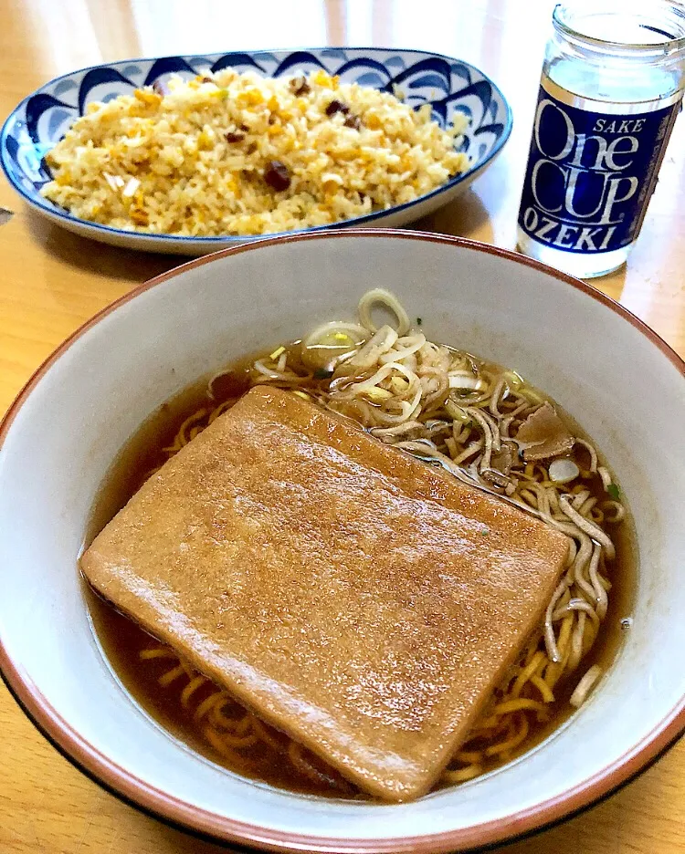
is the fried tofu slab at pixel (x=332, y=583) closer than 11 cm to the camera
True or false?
false
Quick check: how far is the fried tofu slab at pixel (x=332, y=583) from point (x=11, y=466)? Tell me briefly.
Between the fried tofu slab at pixel (x=332, y=583) and point (x=11, y=466), the distance is 79 mm.
